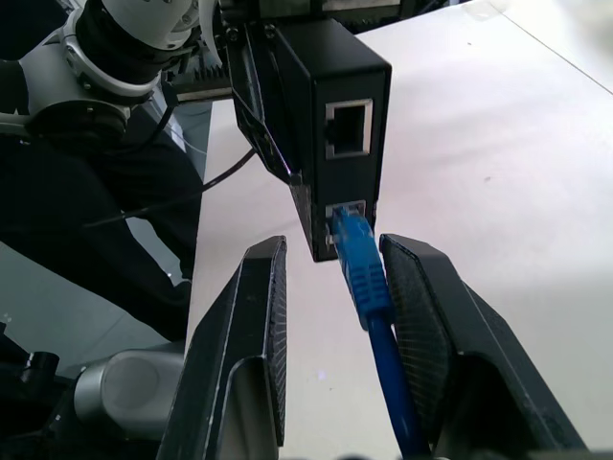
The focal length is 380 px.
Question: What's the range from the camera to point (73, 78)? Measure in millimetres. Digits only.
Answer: 235

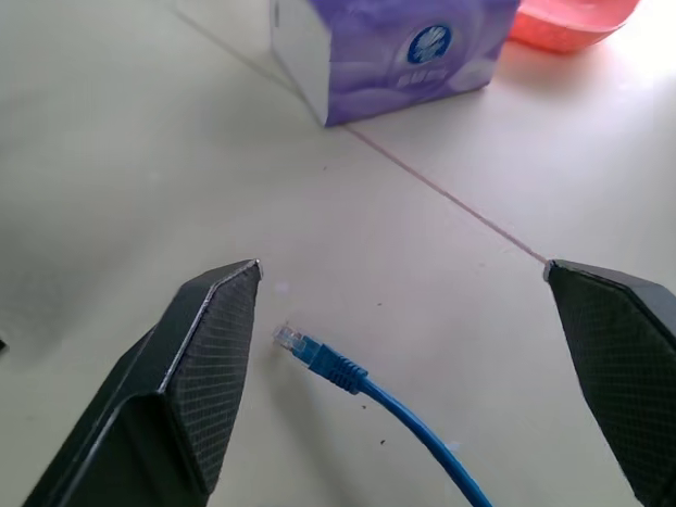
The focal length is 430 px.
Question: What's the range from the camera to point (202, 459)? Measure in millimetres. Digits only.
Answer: 65

